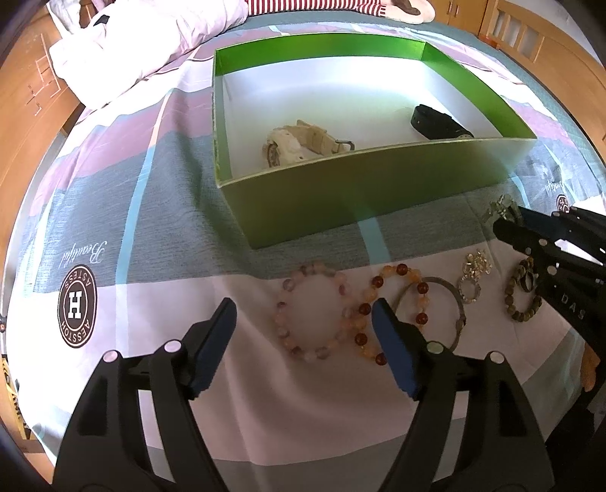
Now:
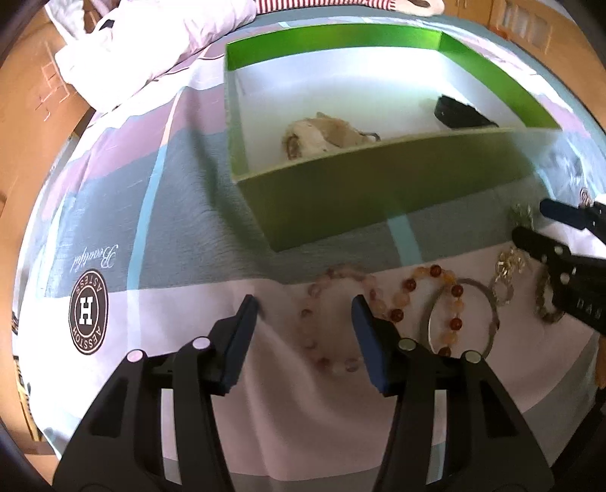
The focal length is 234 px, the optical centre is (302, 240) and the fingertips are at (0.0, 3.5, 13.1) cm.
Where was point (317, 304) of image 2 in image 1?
[291, 297]
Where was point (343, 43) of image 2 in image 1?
[329, 52]
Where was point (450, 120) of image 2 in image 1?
[426, 129]
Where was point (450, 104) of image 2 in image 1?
[427, 113]
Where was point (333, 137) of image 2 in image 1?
[311, 144]
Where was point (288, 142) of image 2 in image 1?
[268, 149]
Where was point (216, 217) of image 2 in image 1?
[199, 217]
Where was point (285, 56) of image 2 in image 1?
[272, 63]
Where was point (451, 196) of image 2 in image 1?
[421, 201]
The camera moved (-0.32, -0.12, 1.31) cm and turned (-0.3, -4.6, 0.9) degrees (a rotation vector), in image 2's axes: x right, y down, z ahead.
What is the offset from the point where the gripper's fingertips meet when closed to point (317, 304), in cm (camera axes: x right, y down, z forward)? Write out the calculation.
Match in image 1: (291, 297)
Lens distortion: small
With the camera's turn undone = (291, 297) rotated by (0.3, 4.6, -0.9) degrees = (311, 296)
Disparity in y = 296 - 304 = -8 px, too small to triangulate
Depth by eye ≈ 12.6 cm
Right of the camera = (x - centre x) × depth / focal length = (317 - 302) × 12.6 / 234 = 0.8 cm
Down from the camera = (y - centre y) × depth / focal length = (304 - 240) × 12.6 / 234 = 3.4 cm
From the fingertips = (right, down, depth) - fingertips = (0.8, 3.4, 12.6) - (0.0, 3.5, 13.1) = (0.8, -0.1, -0.5) cm
If I closed now, would that point be between the fingertips? yes
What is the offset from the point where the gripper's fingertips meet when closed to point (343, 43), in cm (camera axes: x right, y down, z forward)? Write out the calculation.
Match in image 1: (329, 52)
Lens distortion: too large to triangulate
Depth by eye ≈ 18.3 cm
Right of the camera ≈ 4.4 cm
Down from the camera ≈ -21.5 cm
From the fingertips = (right, down, depth) - fingertips = (4.4, -21.5, 18.3) - (0.0, 3.5, 13.1) = (4.4, -25.0, 5.2) cm
If I closed now, would that point be between the fingertips? no
